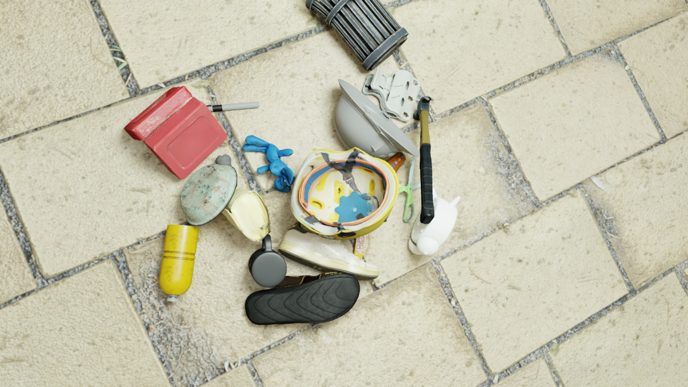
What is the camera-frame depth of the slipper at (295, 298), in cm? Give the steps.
Opposite edges: (244, 305), (359, 295)
Physical size across the view ≈ 26.4 cm
Size in the image = √((359 − 244)² + (305 − 295)²) = 115 px
Focal length ≈ 490 px
Distance from the camera = focal length × physical size / size in the image = 490 × 26.4 / 115 = 112.5 cm
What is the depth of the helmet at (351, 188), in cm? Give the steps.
Opposite edges: (290, 192), (399, 192)
Physical size across the view ≈ 24.3 cm
Size in the image = 399 − 290 = 109 px
Distance from the camera = focal length × physical size / size in the image = 490 × 24.3 / 109 = 109.2 cm
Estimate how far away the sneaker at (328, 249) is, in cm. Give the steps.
Opposite edges: (283, 236), (378, 274)
Physical size across the view ≈ 24.3 cm
Size in the image = √((378 − 283)² + (274 − 236)²) = 102 px
Distance from the camera = focal length × physical size / size in the image = 490 × 24.3 / 102 = 116.7 cm
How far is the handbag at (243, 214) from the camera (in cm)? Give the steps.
Opposite edges: (231, 197), (269, 231)
Physical size across the view ≈ 11.4 cm
Size in the image = √((269 − 231)² + (231 − 197)²) = 51 px
Distance from the camera = focal length × physical size / size in the image = 490 × 11.4 / 51 = 109.5 cm
